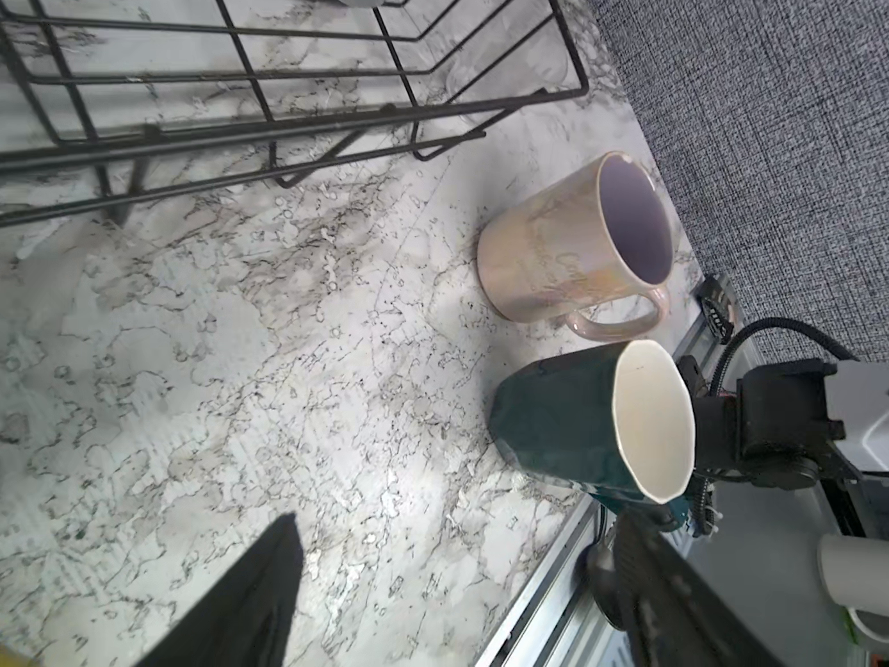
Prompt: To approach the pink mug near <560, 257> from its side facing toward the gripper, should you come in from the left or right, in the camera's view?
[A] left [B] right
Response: [A] left

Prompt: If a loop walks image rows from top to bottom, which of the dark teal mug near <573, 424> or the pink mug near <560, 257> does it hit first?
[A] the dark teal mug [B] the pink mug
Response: [B] the pink mug

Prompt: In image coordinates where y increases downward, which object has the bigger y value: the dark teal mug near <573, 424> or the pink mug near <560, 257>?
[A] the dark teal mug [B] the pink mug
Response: [A] the dark teal mug

